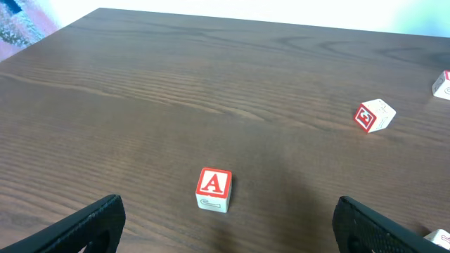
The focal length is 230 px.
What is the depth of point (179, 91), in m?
0.369
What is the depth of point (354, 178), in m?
0.255
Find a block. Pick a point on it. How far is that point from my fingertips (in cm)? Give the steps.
Where the fingertips would meet: at (224, 207), depth ≈ 9.5 cm
Block: at (213, 192), depth ≈ 21.2 cm
Forward = object depth − fingertip depth = 21.2 − 9.5 = 11.7 cm
Right of the fingertips ≈ -1.1 cm
Down from the fingertips ≈ 2.8 cm
Distance = √(forward² + right² + down²) = √(11.7² + (-1.1)² + 2.8²) = 12.1 cm
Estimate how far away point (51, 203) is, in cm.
23.8
